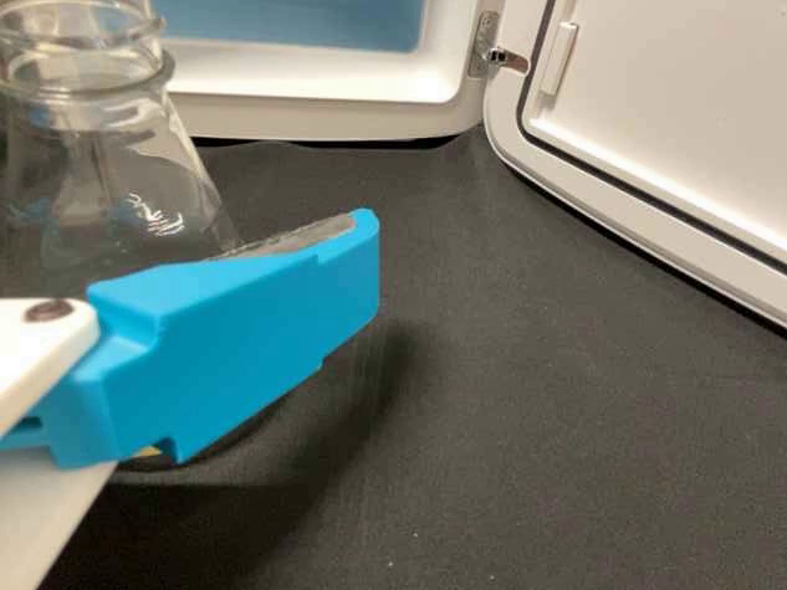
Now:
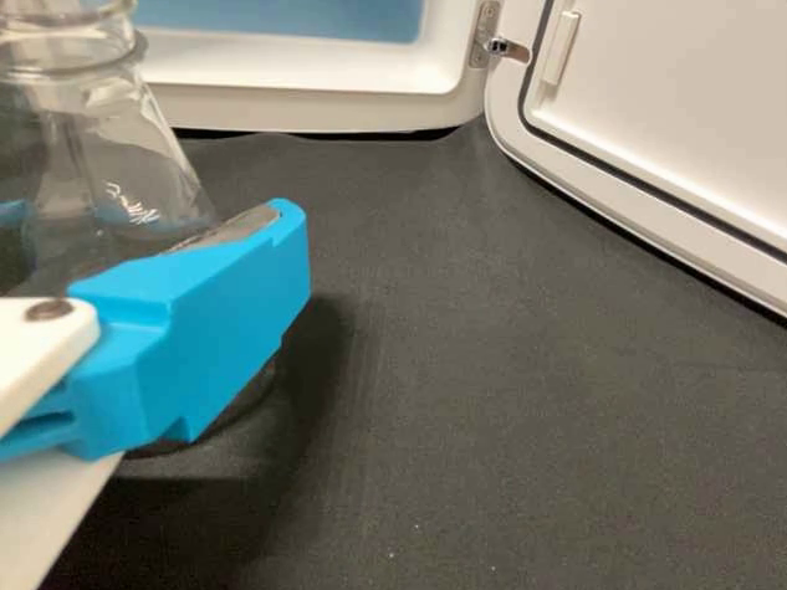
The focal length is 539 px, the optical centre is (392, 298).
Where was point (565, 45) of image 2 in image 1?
[563, 56]
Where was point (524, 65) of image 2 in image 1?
[522, 74]
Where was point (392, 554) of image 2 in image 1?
[391, 563]
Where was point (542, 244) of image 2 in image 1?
[541, 252]
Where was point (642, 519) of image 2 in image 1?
[640, 529]
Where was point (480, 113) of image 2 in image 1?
[479, 122]
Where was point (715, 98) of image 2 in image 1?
[712, 109]
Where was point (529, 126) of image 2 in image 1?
[527, 135]
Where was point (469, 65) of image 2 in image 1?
[468, 74]
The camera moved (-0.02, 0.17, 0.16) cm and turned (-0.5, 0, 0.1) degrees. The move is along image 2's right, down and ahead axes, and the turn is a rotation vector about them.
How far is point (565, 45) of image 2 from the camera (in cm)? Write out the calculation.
Match in image 1: (563, 56)
Lens distortion: small
With the camera's turn undone = (563, 56) rotated by (0.5, 0, -0.1) degrees = (563, 50)
Parallax in y = 50 - 45 = 5 px, too small to triangulate
Estimated depth: about 27.4 cm
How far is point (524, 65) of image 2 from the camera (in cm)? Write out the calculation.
Match in image 1: (522, 74)
Lens distortion: small
With the camera's turn undone = (522, 74) rotated by (0.5, 0, -0.1) degrees = (522, 68)
Parallax in y = 68 - 65 = 3 px, too small to triangulate
Estimated depth: about 29.4 cm
